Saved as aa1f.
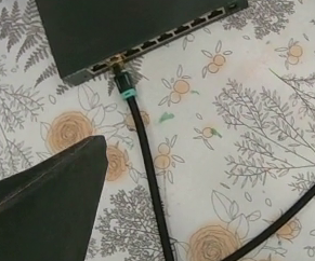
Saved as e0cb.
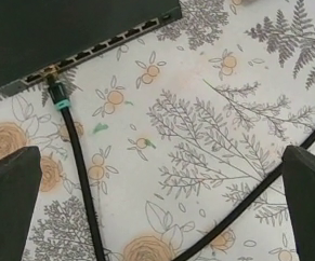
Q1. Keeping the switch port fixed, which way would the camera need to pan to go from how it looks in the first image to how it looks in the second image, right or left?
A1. right

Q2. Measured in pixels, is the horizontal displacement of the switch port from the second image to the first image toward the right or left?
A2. right

